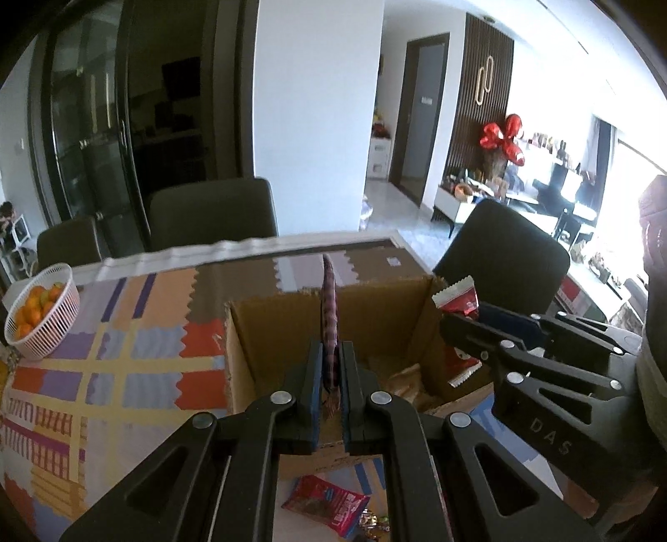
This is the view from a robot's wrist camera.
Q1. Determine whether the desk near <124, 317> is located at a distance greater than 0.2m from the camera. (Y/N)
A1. Y

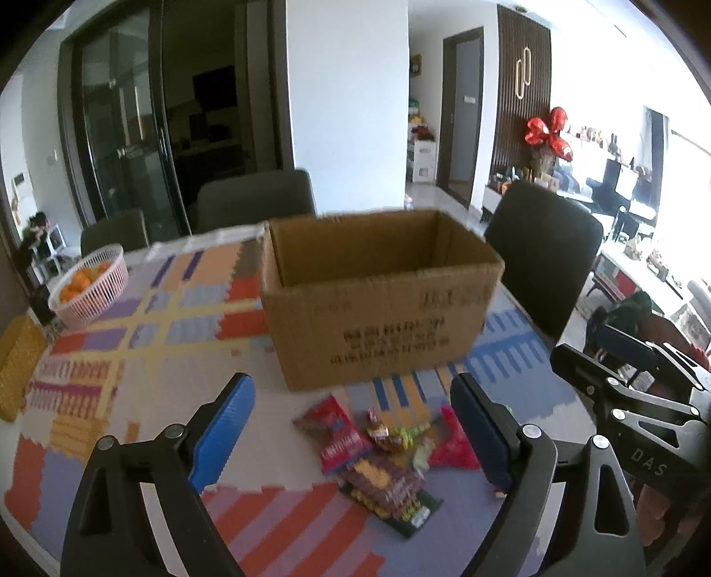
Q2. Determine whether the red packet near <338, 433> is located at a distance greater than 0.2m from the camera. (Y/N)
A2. Y

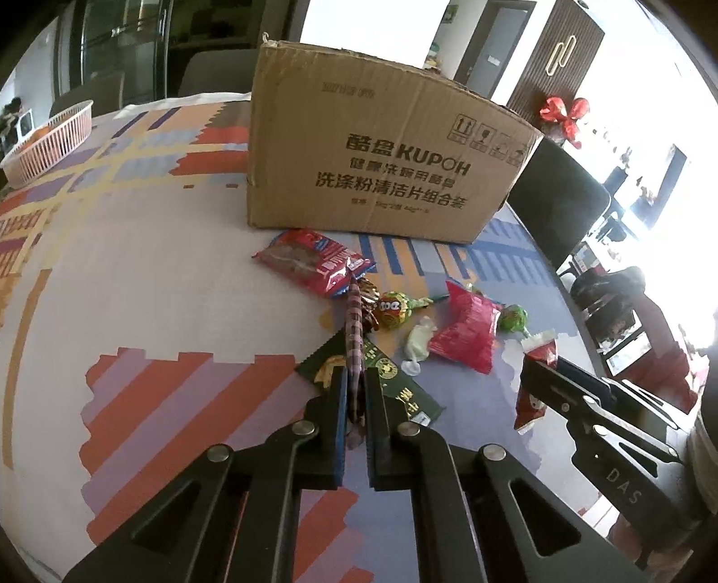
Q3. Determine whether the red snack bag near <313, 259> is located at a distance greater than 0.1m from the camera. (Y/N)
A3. Y

